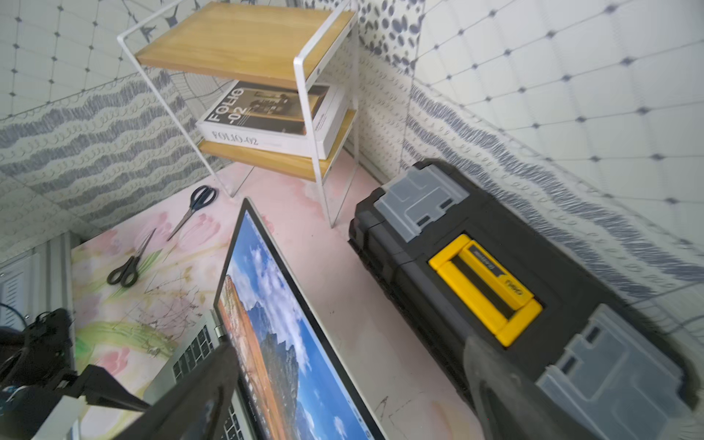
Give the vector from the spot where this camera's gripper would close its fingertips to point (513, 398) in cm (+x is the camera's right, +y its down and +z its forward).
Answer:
(4.5, -0.3, -2.7)

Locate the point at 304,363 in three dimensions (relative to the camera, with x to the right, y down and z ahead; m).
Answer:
(-0.040, 0.123, 0.218)

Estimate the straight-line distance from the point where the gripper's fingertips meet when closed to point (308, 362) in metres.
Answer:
0.142

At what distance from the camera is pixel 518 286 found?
30.6 centimetres

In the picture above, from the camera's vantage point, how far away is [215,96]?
0.629 m

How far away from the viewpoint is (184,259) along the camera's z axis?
1.840 feet

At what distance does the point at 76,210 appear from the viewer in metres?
0.604

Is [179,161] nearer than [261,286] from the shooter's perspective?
No

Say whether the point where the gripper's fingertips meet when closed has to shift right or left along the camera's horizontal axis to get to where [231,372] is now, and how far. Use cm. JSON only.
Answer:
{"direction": "left", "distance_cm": 4.5}

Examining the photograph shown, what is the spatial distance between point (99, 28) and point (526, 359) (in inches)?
32.11

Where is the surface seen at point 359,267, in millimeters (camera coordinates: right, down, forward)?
(24, 104, 525)

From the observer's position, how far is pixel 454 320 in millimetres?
297

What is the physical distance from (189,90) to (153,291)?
17.19 inches

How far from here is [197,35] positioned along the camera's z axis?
391mm

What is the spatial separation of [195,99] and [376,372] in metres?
0.697

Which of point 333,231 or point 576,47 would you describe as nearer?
point 576,47

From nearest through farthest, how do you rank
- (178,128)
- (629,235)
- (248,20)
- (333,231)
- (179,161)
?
1. (629,235)
2. (248,20)
3. (333,231)
4. (178,128)
5. (179,161)

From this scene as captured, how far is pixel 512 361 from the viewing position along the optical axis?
0.868 ft

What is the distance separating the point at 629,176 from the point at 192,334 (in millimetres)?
587

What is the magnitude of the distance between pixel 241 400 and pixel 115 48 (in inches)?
24.78

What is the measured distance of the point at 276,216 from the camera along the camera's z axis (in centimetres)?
60.8

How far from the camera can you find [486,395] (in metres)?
0.083

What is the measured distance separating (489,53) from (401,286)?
309 mm

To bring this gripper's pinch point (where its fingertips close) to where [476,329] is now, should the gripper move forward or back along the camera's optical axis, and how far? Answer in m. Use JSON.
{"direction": "forward", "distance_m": 0.190}

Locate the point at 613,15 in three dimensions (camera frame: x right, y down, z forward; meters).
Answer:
(0.228, -0.160, 0.211)

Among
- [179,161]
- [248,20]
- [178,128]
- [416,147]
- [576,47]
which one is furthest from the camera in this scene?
[179,161]

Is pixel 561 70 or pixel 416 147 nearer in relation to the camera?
pixel 561 70
